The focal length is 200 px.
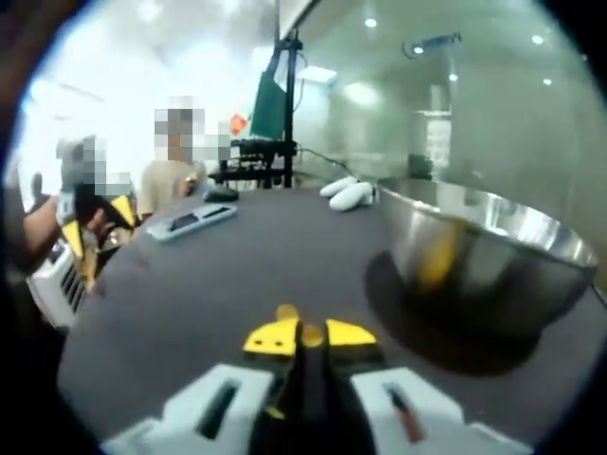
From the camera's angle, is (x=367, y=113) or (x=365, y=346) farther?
(x=367, y=113)

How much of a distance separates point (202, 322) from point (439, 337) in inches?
6.61

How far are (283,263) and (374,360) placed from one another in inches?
5.81

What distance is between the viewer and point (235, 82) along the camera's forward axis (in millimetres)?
2368

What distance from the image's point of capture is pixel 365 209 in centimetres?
41.3

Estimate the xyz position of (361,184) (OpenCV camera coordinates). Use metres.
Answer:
(0.108, -0.099, 0.420)

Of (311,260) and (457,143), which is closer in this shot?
(311,260)

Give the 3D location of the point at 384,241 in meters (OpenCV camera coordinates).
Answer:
(0.099, 0.016, 0.261)

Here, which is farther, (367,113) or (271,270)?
(367,113)

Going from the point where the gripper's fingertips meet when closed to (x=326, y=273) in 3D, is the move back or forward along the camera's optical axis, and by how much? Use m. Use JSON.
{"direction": "forward", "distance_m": 0.058}

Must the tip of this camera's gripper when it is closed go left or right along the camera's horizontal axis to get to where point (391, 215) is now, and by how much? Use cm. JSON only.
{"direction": "right", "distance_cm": 3.1}

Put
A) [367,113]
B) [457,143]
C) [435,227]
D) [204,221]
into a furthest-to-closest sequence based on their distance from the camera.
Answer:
[367,113] → [457,143] → [204,221] → [435,227]

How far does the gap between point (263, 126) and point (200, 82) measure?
293.3cm

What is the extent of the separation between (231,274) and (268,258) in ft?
0.151

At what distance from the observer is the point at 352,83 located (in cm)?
72.6

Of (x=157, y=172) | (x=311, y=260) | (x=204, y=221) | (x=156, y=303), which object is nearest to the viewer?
(x=156, y=303)

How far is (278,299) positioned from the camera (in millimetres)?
149

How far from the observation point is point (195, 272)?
0.172 metres

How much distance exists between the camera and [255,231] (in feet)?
0.917

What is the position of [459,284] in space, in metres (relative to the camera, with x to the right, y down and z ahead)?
(0.068, 0.026, 0.071)

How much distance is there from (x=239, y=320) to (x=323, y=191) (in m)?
0.415

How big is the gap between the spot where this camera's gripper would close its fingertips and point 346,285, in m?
0.045

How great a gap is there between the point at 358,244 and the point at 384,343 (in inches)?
6.08

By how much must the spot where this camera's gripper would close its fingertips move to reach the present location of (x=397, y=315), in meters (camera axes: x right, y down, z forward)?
(0.053, 0.010, 0.003)

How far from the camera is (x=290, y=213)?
1.204ft

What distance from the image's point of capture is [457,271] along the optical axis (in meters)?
0.070

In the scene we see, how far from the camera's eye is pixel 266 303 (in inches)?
5.61
